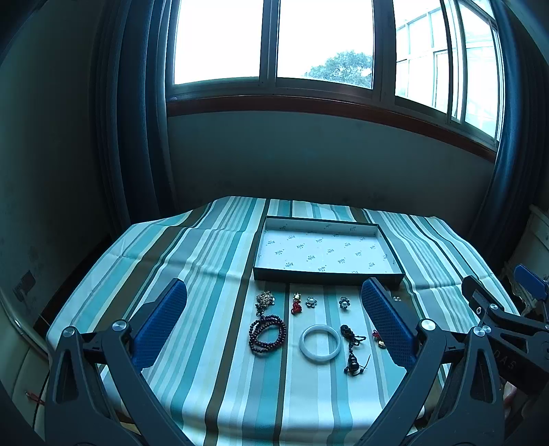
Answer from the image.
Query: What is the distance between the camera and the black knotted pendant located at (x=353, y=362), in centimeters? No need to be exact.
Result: It's roughly 26 cm from the lens.
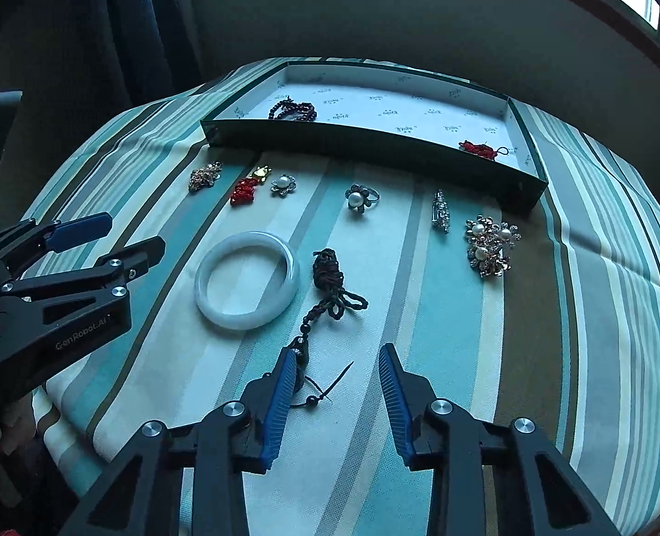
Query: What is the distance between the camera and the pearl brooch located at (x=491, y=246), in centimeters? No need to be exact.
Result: It's roughly 17 cm from the lens.
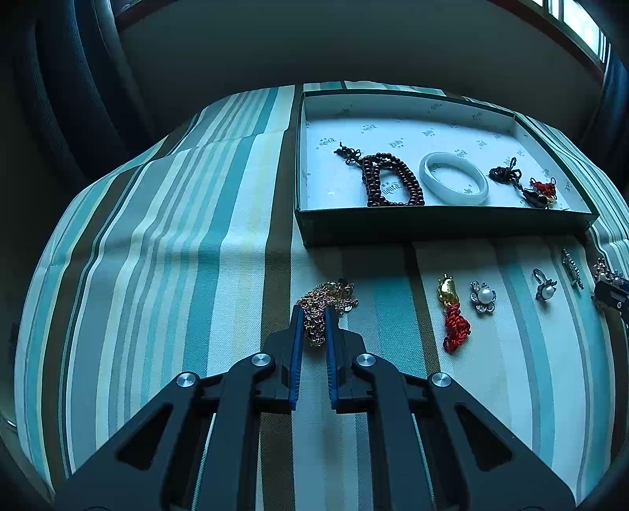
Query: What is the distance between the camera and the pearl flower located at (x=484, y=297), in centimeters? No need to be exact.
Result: It's roughly 12 cm from the lens.
